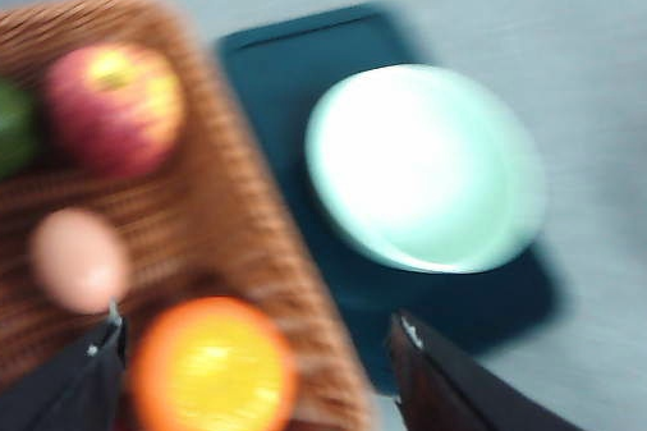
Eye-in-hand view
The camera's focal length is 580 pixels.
red-yellow apple pixel: x=114, y=106
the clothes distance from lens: no clothes in view
basket (x, y): x=261, y=232
the tan egg width (real): 1.8 inches
